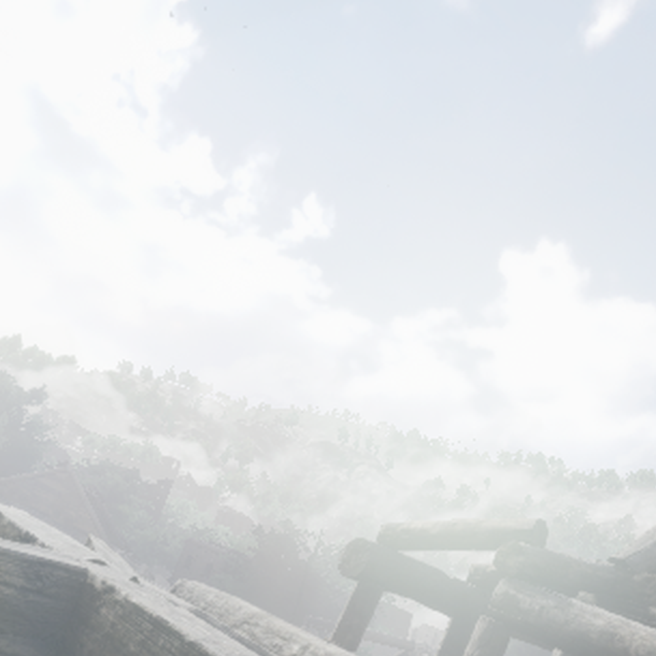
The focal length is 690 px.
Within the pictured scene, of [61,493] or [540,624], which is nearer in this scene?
[540,624]

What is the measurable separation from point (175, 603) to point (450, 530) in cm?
617

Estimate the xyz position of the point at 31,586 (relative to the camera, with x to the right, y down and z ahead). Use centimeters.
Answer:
(-165, 142, 378)

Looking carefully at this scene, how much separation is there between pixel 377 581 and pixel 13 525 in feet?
21.2

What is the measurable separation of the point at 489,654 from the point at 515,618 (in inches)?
21.2

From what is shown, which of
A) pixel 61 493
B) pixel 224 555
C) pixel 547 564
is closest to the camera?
pixel 547 564

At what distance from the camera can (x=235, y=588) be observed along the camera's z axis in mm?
42924

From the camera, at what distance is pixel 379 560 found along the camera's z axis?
33.1ft

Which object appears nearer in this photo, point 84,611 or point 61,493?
point 84,611

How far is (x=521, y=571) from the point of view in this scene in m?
8.53

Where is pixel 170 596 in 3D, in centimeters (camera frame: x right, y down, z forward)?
(-98, 166, 428)

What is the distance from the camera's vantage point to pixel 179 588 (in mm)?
6740

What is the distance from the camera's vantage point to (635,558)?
416 inches

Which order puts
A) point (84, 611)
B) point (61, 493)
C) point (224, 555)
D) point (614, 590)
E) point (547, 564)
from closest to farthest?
1. point (84, 611)
2. point (547, 564)
3. point (614, 590)
4. point (61, 493)
5. point (224, 555)

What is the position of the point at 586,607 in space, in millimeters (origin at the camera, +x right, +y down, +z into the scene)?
(2807, 3067, 7883)

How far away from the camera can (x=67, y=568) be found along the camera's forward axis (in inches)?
154

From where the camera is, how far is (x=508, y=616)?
832 centimetres

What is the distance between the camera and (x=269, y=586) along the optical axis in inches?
1689

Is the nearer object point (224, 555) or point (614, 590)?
point (614, 590)

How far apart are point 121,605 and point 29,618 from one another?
1.97ft

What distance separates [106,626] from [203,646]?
87 cm

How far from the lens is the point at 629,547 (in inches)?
425

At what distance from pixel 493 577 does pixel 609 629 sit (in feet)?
13.7
